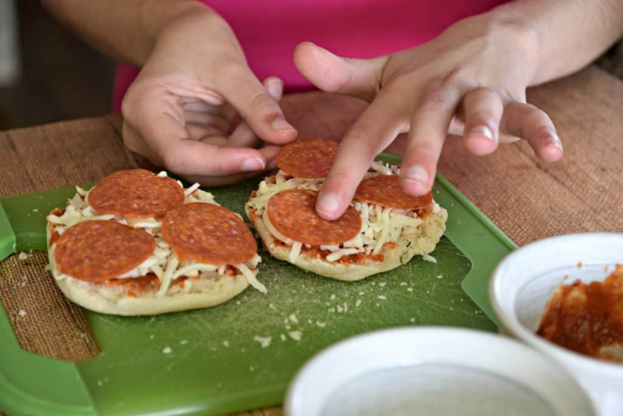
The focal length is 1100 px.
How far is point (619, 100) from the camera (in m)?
0.634
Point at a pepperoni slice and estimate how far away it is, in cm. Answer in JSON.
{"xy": [101, 250], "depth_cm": 45.6}
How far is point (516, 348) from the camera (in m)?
0.362
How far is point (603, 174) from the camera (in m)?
0.559
